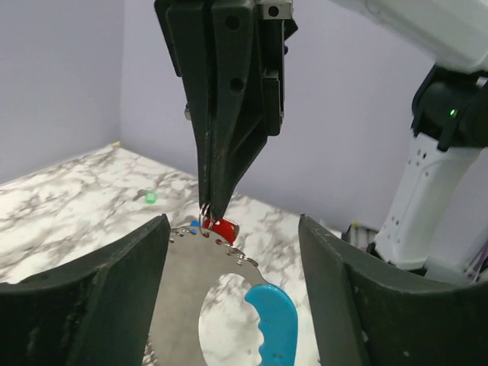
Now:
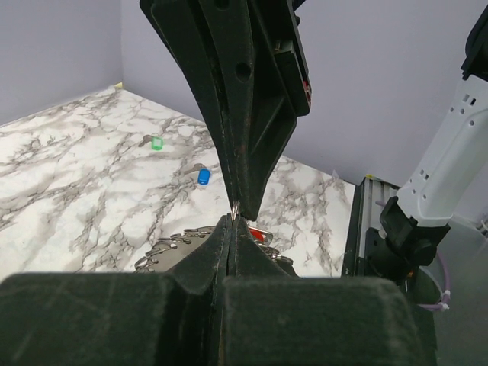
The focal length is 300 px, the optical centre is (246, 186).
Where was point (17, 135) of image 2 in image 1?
[17, 192]
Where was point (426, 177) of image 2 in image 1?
[397, 223]
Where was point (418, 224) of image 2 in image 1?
[397, 267]
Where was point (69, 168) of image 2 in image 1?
[65, 222]
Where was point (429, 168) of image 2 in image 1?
[398, 215]
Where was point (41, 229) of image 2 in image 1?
hidden
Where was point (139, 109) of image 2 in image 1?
[134, 165]
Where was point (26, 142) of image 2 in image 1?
[25, 198]
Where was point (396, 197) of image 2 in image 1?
[373, 243]
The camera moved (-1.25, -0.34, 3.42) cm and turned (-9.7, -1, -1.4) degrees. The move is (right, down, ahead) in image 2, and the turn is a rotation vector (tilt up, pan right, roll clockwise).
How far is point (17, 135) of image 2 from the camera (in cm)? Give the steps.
In image 1: (17, 192)
Lens distortion: small
Corrected for the turn = (17, 192) rotated by (9.7, 1, 1.4) degrees = (23, 136)
Disparity in x = 23 - 17 = 6 px, too small to triangulate
Depth ≈ 58.1 cm
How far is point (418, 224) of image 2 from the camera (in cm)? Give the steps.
In image 1: (397, 267)
Lens distortion: small
Corrected for the turn = (397, 267) rotated by (9.7, 1, 1.4) degrees = (397, 218)
Disparity in x = 397 - 418 = -21 px
Pixels from centre = 397 - 246 = 151 px
Depth = (focal length · move right - pixels from centre · move ahead) / disparity = (300 · (-1.25) - 151 · 3.42) / (-21) = (-375 - 516.42) / (-21) = -891.42 / (-21) = 42.4 cm
